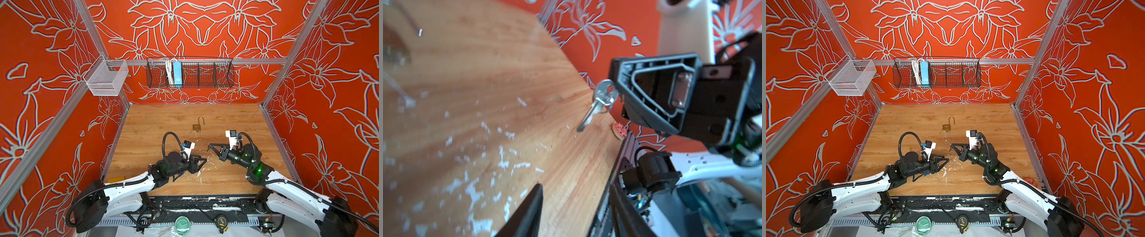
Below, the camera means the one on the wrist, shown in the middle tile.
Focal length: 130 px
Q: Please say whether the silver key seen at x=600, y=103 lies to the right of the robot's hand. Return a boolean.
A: True
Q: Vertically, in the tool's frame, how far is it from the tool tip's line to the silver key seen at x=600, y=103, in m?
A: 0.051 up
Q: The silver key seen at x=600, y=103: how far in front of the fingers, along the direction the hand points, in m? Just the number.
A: 0.028
